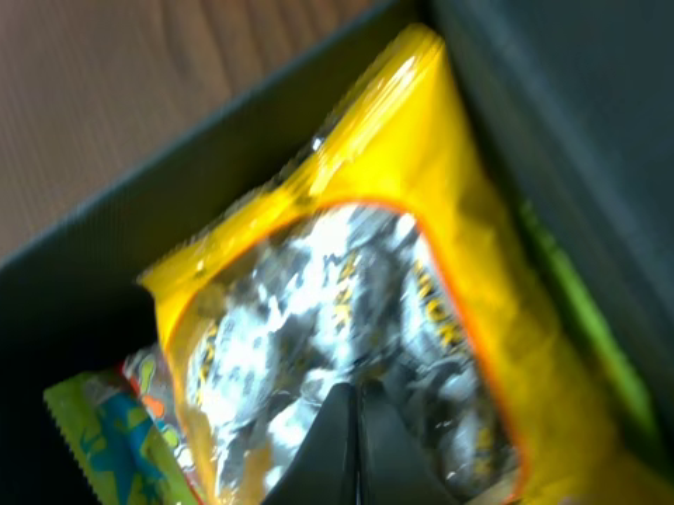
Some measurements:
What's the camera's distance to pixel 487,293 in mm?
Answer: 83 mm
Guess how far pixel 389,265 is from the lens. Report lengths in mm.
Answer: 90 mm
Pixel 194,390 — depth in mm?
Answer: 113 mm
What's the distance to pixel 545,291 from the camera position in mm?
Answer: 88 mm
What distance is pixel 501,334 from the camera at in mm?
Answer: 82 mm
